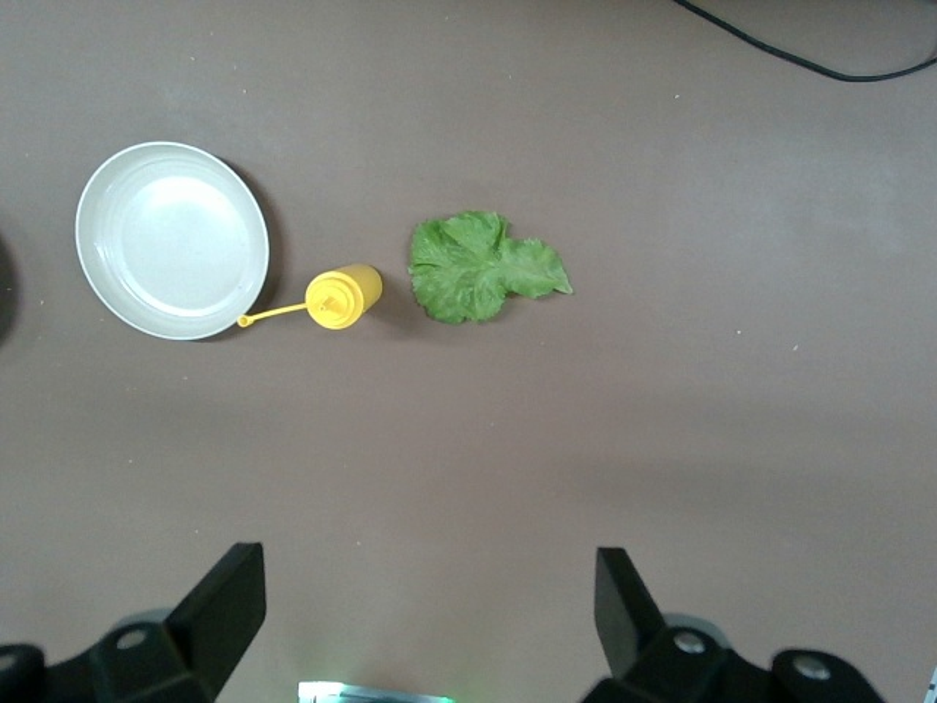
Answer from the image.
So how far away from us is the leaf in this picture?
[A] 82.5 cm
[B] 58.6 cm
[C] 29.5 cm
[D] 41.6 cm
Answer: [B] 58.6 cm
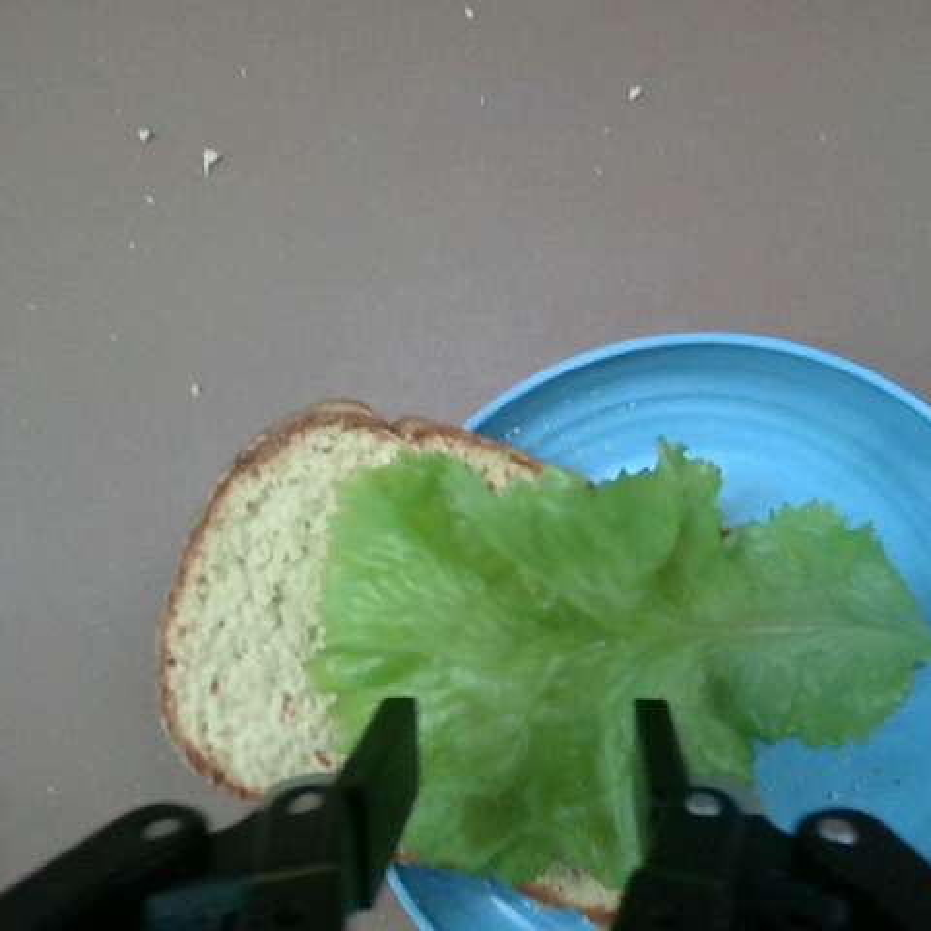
So how far away from us is the bread in this picture?
[A] 38.7 cm
[B] 165.1 cm
[C] 18.7 cm
[D] 79.9 cm
Answer: [C] 18.7 cm
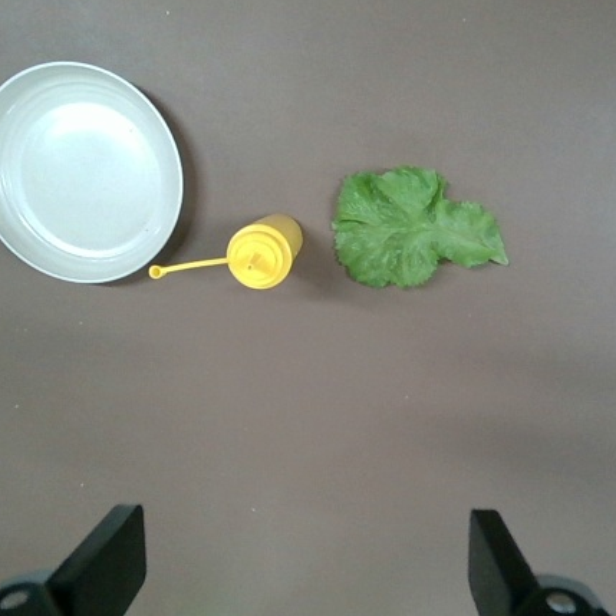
So how far away from us is the leaf at (397, 224) in this picture?
[A] 33.3 cm
[B] 21.1 cm
[C] 83.1 cm
[D] 52.6 cm
Answer: [D] 52.6 cm
